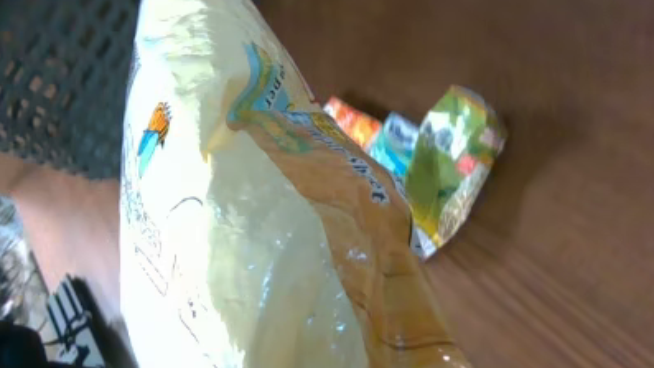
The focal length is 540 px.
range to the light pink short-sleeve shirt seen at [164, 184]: Not in view
